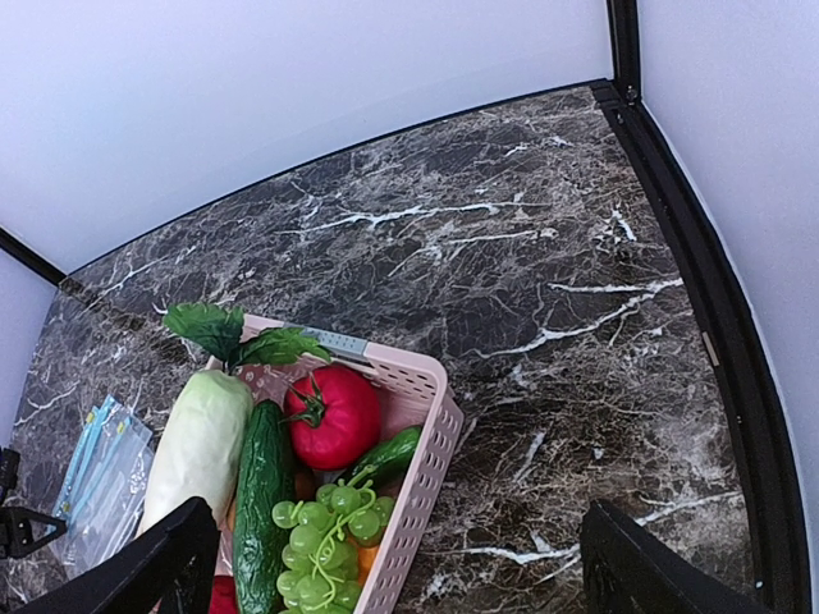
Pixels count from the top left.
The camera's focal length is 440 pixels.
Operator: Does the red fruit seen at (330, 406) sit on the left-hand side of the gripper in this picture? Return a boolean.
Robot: true
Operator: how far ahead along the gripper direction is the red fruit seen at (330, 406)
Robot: 184mm
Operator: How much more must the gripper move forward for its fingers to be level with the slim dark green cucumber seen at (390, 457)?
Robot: 157mm
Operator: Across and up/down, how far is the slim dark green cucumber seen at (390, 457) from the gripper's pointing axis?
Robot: left: 6mm; down: 132mm
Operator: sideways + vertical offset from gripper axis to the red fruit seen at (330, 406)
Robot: left: 49mm; down: 108mm
